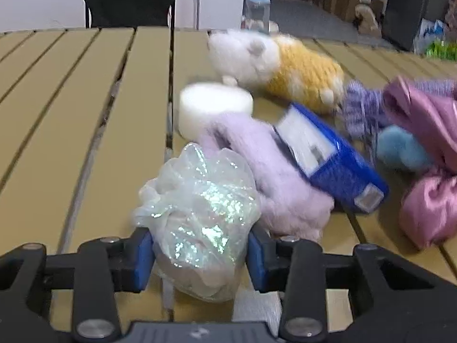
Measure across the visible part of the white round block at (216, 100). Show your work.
Real span ≈ 6.0 cm
Endpoints: (179, 118), (243, 89)
Span in the image = √((243 - 179)² + (118 - 89)²) = 70 px
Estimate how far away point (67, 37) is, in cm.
51.7
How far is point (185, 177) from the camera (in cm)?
13.6
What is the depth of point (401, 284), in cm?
7.8
